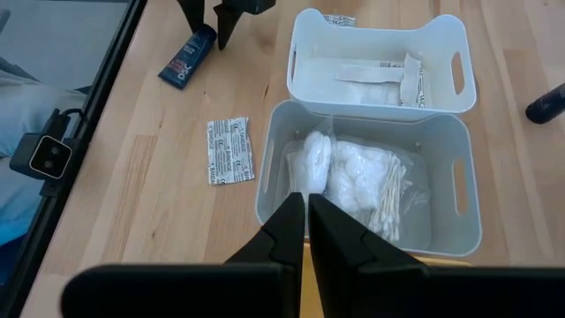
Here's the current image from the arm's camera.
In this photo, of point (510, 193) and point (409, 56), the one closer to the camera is point (510, 193).
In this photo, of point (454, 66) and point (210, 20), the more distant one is point (210, 20).
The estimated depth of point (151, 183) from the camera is 357 millimeters.
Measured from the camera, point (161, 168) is 365 millimeters away.
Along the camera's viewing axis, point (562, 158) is 342 millimeters out.
